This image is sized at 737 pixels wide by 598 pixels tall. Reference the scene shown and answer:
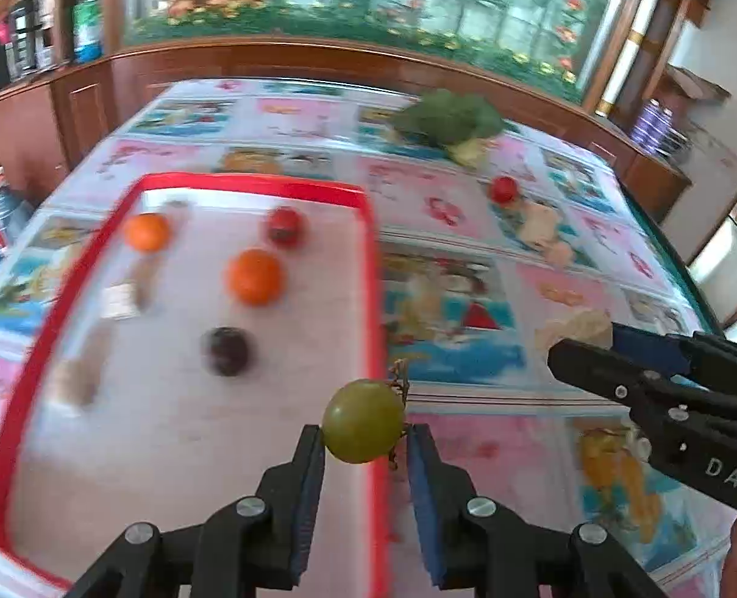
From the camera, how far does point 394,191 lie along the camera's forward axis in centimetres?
35.8

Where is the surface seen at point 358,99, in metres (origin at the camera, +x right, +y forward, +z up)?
(-0.013, 0.496, 0.295)

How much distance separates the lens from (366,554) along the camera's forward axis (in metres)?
0.14

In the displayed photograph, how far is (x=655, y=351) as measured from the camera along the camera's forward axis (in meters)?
0.15

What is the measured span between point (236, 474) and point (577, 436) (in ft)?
0.70

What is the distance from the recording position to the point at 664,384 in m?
0.10

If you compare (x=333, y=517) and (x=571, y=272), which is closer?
(x=333, y=517)

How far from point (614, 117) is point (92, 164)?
1.80 m

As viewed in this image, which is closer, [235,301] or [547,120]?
[235,301]

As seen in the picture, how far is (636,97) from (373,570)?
180.2cm

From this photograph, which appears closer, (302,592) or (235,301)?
(302,592)

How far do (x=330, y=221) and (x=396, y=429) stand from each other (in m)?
0.22

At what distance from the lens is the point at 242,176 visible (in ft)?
0.92

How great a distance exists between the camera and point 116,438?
15.5 cm

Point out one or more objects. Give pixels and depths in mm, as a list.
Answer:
- red-rimmed tray (64,310): 181 mm
- green grape (363,421): 104 mm
- red fruit (285,226): 251 mm
- red tomato (503,189): 380 mm
- dark plum-like fruit (227,351): 184 mm

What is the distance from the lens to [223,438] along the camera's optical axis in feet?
0.56

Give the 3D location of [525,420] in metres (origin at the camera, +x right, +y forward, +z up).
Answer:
(0.101, 0.215, -0.075)

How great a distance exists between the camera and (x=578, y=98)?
45.52 inches
